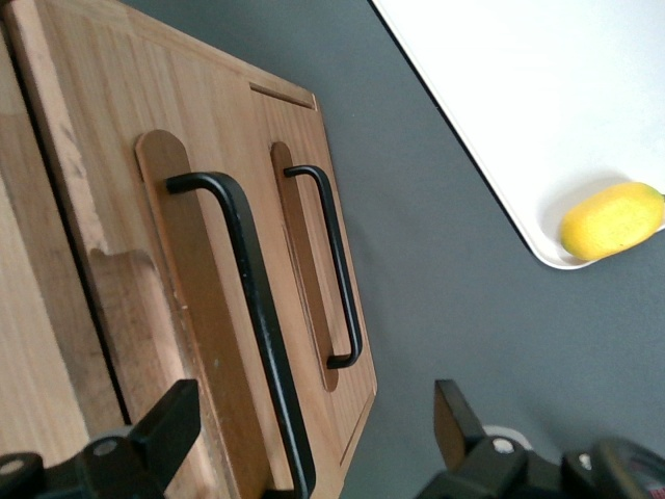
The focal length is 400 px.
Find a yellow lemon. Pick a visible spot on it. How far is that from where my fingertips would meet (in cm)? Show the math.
Where the fingertips would meet: at (312, 387), depth ≈ 15.5 cm
Yellow lemon: at (611, 220), depth ≈ 32.5 cm
Ahead = object depth - fingertip depth = 32.5 - 15.5 = 17.0 cm
Right of the fingertips ≈ 23.4 cm
Down from the fingertips ≈ -7.7 cm
Straight-line distance = √(ahead² + right² + down²) = √(17.0² + 23.4² + (-7.7)²) = 29.9 cm
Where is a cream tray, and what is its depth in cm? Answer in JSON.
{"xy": [519, 83], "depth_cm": 36.1}
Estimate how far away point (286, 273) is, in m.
0.277
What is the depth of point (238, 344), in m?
0.200
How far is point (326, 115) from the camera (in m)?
0.424
